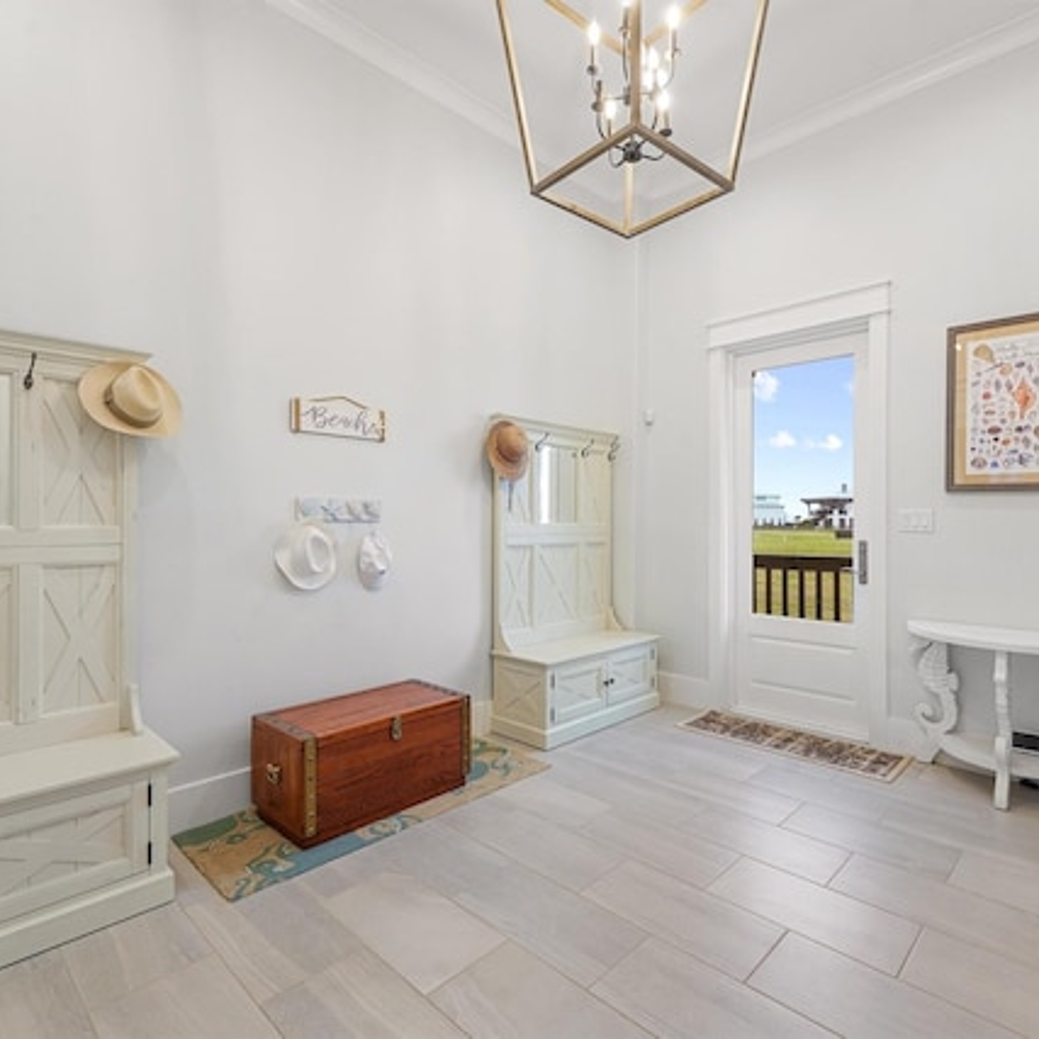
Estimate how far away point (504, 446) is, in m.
3.66
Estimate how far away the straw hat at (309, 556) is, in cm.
285.7
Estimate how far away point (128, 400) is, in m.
2.24
